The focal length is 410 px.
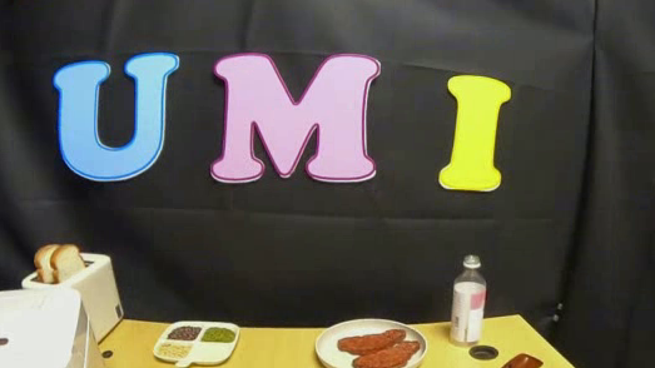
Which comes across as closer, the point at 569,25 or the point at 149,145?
the point at 149,145

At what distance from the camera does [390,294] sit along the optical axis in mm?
924

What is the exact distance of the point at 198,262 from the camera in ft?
2.874

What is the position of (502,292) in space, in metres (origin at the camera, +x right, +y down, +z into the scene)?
(0.459, 0.329, 0.960)

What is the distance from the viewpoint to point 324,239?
89.9cm

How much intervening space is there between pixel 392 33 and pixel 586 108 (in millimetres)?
610

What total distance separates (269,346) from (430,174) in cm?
55.7

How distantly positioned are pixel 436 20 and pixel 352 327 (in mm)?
821

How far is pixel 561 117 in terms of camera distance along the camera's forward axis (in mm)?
947

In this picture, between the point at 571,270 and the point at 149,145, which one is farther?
the point at 571,270

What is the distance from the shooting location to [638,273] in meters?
0.759

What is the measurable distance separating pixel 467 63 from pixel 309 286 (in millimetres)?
716

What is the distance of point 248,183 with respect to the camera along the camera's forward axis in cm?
87.3

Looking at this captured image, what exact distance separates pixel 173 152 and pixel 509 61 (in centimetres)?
85.1

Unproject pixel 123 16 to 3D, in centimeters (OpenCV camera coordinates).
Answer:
(-49.6, -43.5, 76.6)

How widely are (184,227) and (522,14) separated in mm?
1053

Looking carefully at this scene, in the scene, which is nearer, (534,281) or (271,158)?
(271,158)

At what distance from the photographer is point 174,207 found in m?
0.858

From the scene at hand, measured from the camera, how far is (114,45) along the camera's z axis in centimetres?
77.8

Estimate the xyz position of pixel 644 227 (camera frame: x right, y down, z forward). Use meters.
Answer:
(0.777, 0.113, 0.764)

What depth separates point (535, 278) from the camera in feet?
3.188
